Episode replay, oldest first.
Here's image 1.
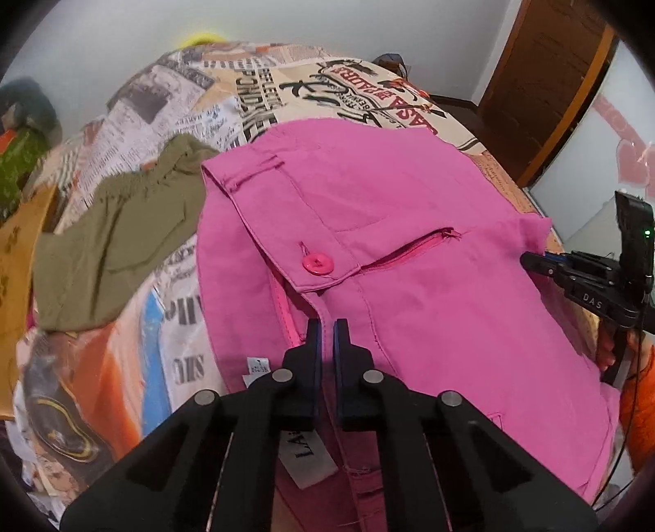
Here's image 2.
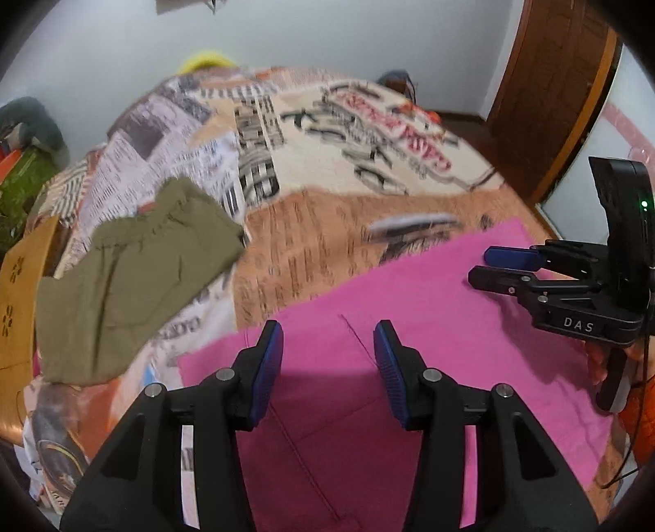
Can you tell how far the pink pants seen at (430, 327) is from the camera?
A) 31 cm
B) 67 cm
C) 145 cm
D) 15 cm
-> D
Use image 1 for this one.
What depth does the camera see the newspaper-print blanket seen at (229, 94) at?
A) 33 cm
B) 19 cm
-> A
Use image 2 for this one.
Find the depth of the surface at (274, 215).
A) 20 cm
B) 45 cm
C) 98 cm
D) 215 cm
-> A
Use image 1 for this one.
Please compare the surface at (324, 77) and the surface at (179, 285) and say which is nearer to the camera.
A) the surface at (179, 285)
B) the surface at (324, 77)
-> A
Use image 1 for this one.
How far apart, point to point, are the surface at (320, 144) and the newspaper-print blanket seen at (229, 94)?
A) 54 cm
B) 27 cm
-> B
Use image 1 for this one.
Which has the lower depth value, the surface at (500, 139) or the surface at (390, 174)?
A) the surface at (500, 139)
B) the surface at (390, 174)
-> B
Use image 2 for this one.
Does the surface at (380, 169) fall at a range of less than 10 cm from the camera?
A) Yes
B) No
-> B
